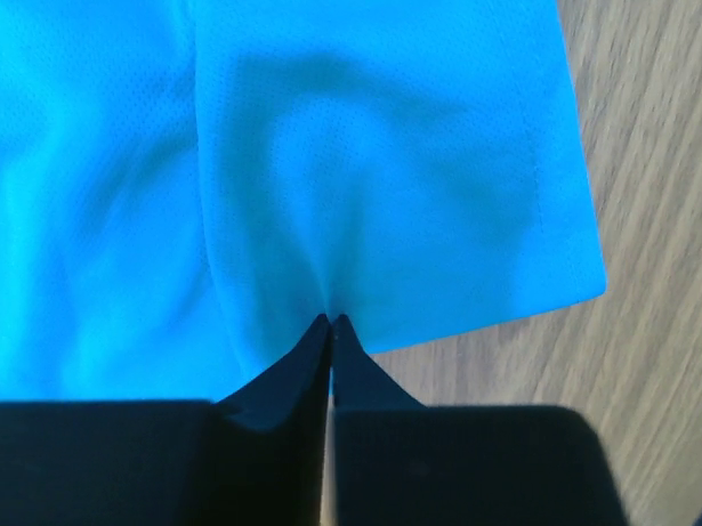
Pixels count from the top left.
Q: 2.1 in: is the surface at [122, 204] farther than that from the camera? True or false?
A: True
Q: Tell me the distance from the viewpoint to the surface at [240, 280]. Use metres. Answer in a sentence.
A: The surface at [240, 280] sits 0.141 m from the camera.
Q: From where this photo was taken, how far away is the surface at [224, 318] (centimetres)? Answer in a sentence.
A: From the viewpoint of this photo, the surface at [224, 318] is 15.0 cm away.
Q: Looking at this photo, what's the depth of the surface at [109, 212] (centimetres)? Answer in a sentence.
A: The depth of the surface at [109, 212] is 13.0 cm.
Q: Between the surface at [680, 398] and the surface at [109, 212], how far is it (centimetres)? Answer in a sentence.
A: A straight line from the surface at [109, 212] to the surface at [680, 398] would be 21.1 cm long.
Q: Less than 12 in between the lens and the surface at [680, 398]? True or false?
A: True
